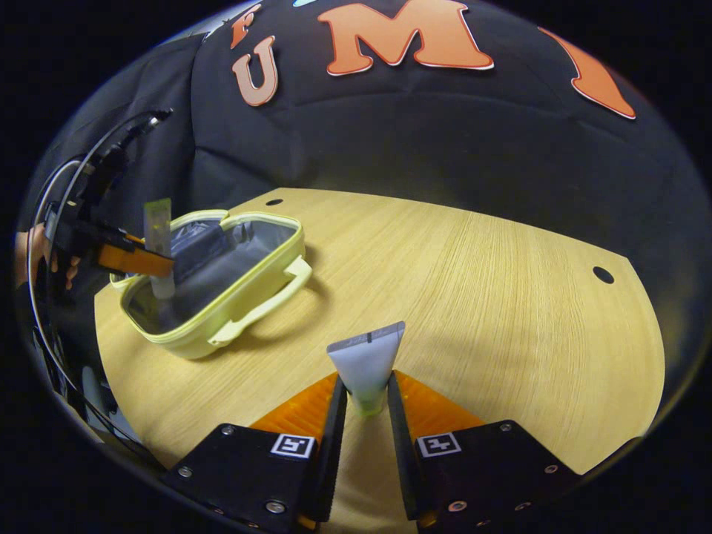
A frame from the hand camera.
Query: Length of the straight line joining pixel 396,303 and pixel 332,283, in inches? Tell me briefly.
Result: The direct distance between pixel 396,303 and pixel 332,283 works out to 4.0 inches.
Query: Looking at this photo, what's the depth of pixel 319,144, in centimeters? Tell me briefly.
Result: The camera sees pixel 319,144 at a depth of 57.6 centimeters.
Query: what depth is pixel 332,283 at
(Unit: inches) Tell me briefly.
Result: The distance from the camera to pixel 332,283 is 13.9 inches.
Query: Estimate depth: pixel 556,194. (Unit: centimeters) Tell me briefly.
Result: The distance between the lens and pixel 556,194 is 34.2 centimeters.
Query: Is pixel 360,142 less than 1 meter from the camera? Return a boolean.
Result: True
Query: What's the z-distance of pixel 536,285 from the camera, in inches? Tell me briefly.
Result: The z-distance from the camera to pixel 536,285 is 11.8 inches.
